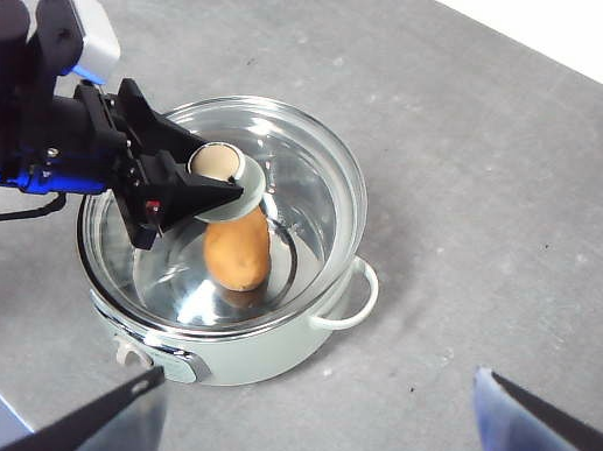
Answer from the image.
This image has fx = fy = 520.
The lateral offset of the oval orange-brown potato seen at (240,249) from the gripper fingertips is 0.07 metres left.
The approach-axis offset between the TCP and the oval orange-brown potato seen at (240,249) is 0.34 metres.
